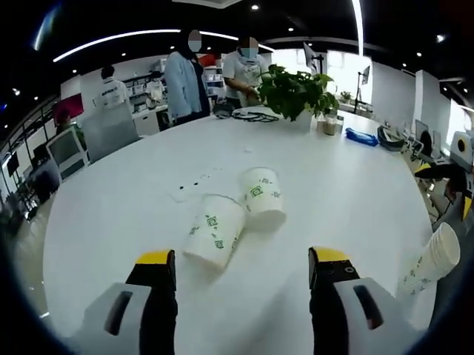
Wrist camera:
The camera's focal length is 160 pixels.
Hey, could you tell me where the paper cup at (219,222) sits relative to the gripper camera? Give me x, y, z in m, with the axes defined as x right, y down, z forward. (-0.025, 0.053, 0.176)
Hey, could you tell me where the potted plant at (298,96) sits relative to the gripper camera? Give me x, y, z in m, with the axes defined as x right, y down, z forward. (0.235, -0.326, 0.542)
